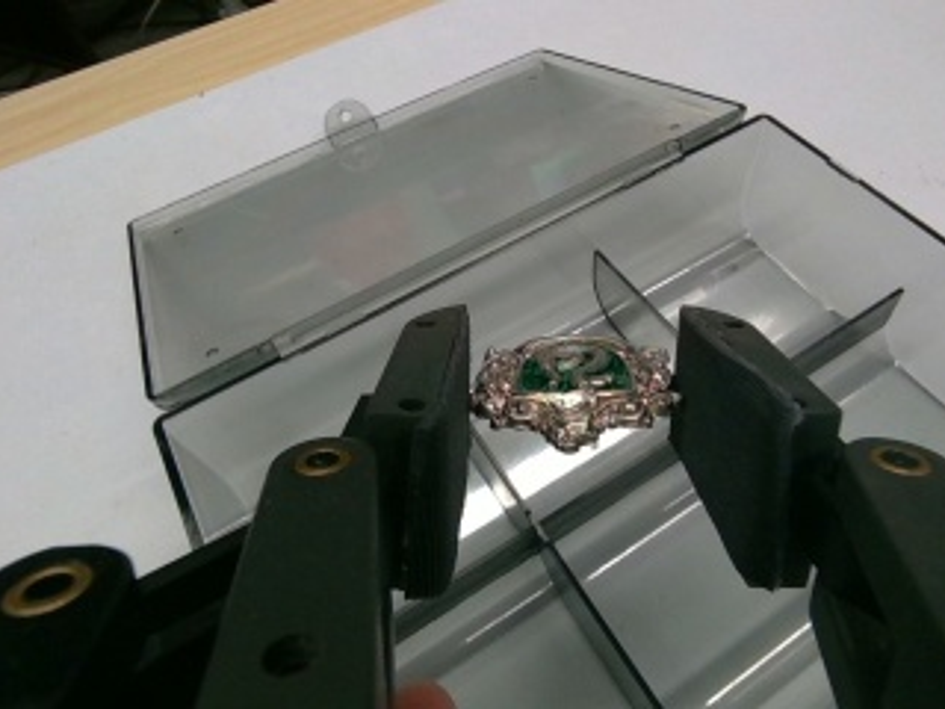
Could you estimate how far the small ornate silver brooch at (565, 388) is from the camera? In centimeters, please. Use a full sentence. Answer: The depth of the small ornate silver brooch at (565, 388) is 9.5 cm.
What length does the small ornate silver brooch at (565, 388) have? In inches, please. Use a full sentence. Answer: At full length, the small ornate silver brooch at (565, 388) measures close to 1.2 in.
